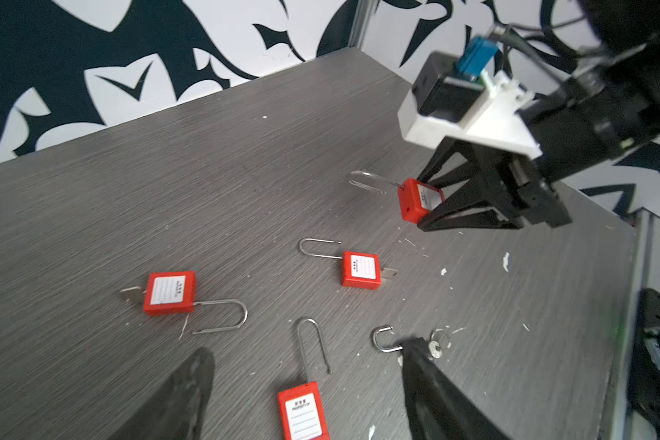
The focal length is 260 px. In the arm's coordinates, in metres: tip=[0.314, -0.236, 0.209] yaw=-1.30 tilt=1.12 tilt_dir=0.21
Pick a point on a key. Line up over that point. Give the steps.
Key: at (131, 294)
Spot straight below the gripper: (275, 403)
Error right in the image ≈ -0.164 m
Error up in the image ≈ 0.091 m
Image right, in the arm's axes = (cos(yaw), sin(yaw)) = (cos(-1.30), sin(-1.30)) = (0.267, -0.964)
Image up, in the arm's axes = (-sin(yaw), cos(yaw)) = (0.964, 0.267)
Move = error right × image right + error up × image up = -0.164 × (0.267, -0.964) + 0.091 × (0.964, 0.267) = (0.044, 0.182) m
Target = tip + move = (0.314, -0.236) + (0.044, 0.182) = (0.358, -0.054) m
Length of the move = √(0.044² + 0.182²) = 0.187 m
Lined up to begin with (within 0.02 m)? 0.187 ≥ 0.02, so no
